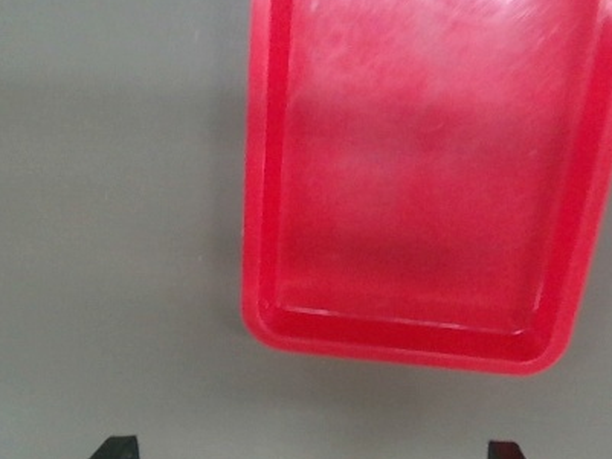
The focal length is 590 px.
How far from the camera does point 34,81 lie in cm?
46.7

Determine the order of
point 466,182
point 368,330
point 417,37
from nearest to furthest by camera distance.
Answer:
point 417,37 < point 466,182 < point 368,330

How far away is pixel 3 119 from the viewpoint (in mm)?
481

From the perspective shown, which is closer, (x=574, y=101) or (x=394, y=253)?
(x=574, y=101)

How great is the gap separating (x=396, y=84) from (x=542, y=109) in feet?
0.362

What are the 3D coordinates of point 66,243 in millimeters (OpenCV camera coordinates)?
(-199, 12, 511)

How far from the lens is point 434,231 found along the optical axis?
46.7 cm

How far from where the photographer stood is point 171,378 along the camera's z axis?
0.546 metres

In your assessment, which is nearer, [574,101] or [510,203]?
[574,101]

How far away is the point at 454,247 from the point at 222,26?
0.801ft

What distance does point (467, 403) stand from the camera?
51.9cm

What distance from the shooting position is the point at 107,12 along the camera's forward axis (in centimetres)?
44.2

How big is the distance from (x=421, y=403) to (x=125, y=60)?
37.7cm

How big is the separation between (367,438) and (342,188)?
242mm

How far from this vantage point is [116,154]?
47.9 cm

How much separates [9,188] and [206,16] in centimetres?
21.7

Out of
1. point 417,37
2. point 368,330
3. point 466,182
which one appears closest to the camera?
point 417,37

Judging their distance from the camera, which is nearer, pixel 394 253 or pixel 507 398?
pixel 394 253

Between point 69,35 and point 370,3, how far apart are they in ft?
0.730

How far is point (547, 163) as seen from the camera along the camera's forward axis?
43.8cm

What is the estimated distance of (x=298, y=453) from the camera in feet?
1.835

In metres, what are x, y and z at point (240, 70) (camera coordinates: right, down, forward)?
(-0.048, -0.117, 0.445)

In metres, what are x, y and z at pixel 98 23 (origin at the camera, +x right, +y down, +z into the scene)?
(-0.150, -0.150, 0.446)
